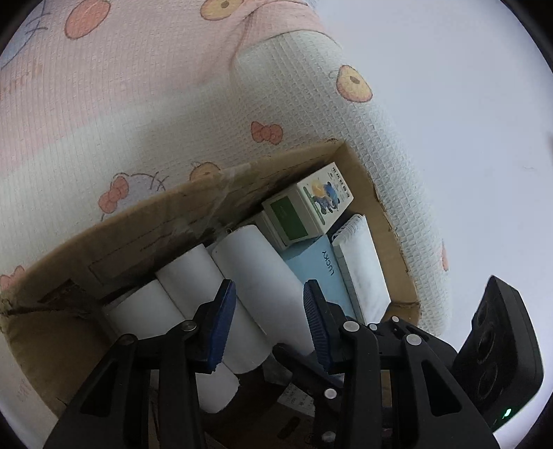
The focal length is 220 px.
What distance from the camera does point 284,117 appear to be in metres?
0.269

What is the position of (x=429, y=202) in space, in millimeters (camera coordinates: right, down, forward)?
(209, -32, 239)

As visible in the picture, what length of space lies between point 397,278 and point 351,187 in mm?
141

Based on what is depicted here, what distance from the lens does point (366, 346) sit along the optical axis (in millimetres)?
63

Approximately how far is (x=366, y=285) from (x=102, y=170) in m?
0.352

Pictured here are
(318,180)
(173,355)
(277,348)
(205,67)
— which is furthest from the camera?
(205,67)

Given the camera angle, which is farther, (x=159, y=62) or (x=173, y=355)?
(x=159, y=62)

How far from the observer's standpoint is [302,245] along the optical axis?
0.194m

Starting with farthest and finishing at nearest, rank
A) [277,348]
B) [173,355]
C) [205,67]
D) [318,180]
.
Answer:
1. [205,67]
2. [318,180]
3. [277,348]
4. [173,355]

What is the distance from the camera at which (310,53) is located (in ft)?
0.703

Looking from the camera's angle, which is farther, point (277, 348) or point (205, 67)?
point (205, 67)

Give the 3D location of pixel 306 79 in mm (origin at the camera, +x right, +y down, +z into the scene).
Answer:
(39, -190, 232)

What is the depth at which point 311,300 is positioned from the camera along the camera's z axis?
10.2 centimetres

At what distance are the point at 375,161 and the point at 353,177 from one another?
0.118ft

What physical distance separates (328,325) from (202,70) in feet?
1.342

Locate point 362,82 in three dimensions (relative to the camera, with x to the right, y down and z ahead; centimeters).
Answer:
(11.6, -19.3, 22.6)

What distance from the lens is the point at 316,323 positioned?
0.090m

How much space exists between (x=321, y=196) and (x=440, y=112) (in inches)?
11.20

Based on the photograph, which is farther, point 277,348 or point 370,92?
point 370,92

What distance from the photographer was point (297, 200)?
0.185m

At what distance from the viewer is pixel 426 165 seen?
270 mm

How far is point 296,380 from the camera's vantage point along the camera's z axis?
5.01 inches

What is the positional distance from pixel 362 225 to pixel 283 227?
0.104m
